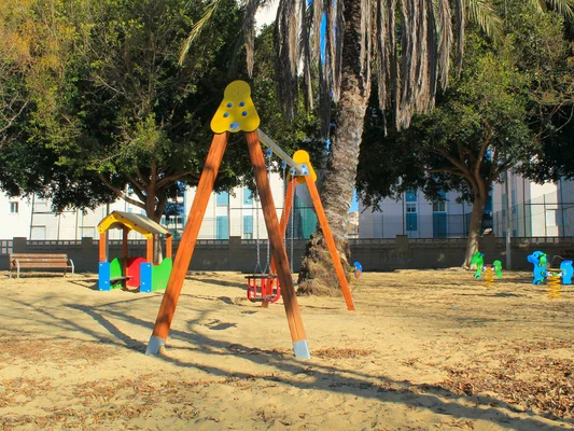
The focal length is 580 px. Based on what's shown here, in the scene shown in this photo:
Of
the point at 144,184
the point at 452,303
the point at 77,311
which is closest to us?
the point at 77,311

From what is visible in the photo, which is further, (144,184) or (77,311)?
(144,184)

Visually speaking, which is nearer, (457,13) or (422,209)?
(457,13)

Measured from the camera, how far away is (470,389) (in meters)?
4.78

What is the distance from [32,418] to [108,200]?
23082 mm

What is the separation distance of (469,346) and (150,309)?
5.89m

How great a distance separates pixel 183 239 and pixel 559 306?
302 inches

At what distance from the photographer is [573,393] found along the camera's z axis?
460 centimetres

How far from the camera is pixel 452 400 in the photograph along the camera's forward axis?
4517 millimetres

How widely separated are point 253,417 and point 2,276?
60.2ft

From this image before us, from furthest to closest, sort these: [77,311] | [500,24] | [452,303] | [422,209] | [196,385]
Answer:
1. [422,209]
2. [500,24]
3. [452,303]
4. [77,311]
5. [196,385]

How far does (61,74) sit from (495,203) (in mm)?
38636

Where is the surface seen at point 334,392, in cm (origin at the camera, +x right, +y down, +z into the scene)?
(39, 146, 480)

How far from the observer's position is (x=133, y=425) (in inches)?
164

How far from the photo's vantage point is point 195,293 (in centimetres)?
1359

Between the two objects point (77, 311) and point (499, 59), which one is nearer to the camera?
point (77, 311)

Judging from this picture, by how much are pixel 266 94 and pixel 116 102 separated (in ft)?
16.6

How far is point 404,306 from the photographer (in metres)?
11.1

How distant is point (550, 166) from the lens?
24666 millimetres

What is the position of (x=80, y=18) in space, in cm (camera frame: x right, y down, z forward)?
(-678, -644, 1886)

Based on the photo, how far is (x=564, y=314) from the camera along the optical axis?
966 cm

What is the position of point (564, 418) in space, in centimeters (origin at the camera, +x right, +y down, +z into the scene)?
(192, 141, 406)

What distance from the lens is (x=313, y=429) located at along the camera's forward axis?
4005 mm
